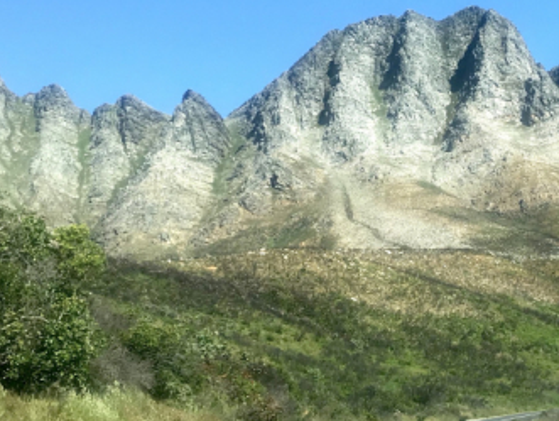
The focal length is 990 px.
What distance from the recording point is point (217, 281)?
7258cm

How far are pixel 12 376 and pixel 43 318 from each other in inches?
38.6

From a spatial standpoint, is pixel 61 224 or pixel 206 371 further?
pixel 206 371

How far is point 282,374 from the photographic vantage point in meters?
44.8

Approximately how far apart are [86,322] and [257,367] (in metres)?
20.5

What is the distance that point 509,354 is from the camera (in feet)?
237

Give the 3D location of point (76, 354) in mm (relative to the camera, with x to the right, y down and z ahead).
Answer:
(-3164, 2291, 16373)

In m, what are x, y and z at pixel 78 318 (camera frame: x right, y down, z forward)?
(-3.23, 1.78, 16.89)

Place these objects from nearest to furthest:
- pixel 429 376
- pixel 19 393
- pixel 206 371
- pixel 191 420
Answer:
pixel 19 393, pixel 191 420, pixel 206 371, pixel 429 376

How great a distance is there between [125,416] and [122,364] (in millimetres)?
6610

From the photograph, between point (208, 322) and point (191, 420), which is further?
point (208, 322)

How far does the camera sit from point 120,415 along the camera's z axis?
52.7 ft

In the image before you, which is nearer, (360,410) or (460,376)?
(360,410)

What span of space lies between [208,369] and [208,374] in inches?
34.7

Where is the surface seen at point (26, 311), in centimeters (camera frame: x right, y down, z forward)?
(-388, 159, 1620)

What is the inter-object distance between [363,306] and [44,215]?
5542cm

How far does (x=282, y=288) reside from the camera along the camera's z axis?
76.8m

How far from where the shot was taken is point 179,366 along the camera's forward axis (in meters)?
26.9

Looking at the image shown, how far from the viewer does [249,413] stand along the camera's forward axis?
30.1 meters

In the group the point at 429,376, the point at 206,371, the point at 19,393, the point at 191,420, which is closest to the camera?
the point at 19,393

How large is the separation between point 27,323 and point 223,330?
131 feet

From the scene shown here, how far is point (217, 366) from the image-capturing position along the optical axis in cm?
3173

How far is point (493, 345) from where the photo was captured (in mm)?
73412
